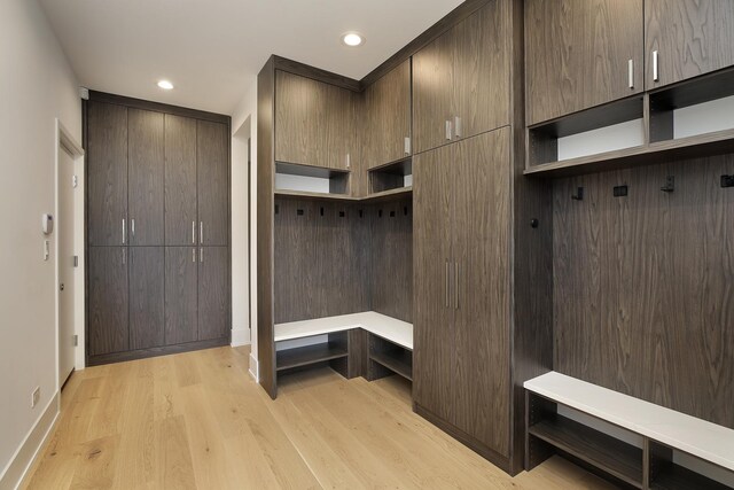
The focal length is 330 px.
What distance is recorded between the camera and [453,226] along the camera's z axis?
216cm

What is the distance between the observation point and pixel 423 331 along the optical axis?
2.41 metres

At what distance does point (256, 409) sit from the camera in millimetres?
2584

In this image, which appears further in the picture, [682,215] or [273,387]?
[273,387]

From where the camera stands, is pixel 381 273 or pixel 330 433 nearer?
pixel 330 433

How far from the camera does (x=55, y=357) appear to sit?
2.38 metres

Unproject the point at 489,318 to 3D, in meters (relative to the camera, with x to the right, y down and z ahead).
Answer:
(0.71, 0.43, 1.94)

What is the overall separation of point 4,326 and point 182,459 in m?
1.17

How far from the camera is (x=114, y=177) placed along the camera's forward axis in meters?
3.46

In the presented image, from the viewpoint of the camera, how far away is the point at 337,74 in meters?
2.99

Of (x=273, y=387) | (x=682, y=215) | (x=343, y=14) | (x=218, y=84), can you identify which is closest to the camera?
(x=682, y=215)

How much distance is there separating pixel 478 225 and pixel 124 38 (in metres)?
2.83

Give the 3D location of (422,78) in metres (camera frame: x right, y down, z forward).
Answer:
(0.40, -1.20, 2.41)

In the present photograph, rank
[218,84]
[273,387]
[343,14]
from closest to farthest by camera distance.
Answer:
[343,14] → [273,387] → [218,84]

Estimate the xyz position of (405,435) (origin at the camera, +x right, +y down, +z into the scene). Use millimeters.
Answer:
(256, 1267, 2229)

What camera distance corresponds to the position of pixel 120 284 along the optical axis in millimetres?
3486

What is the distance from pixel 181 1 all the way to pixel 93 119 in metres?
2.09

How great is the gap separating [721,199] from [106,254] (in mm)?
4667

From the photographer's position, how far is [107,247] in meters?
3.43

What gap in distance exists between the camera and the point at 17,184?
182 cm

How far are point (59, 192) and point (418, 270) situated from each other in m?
2.89

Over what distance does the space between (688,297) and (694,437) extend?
0.60 metres
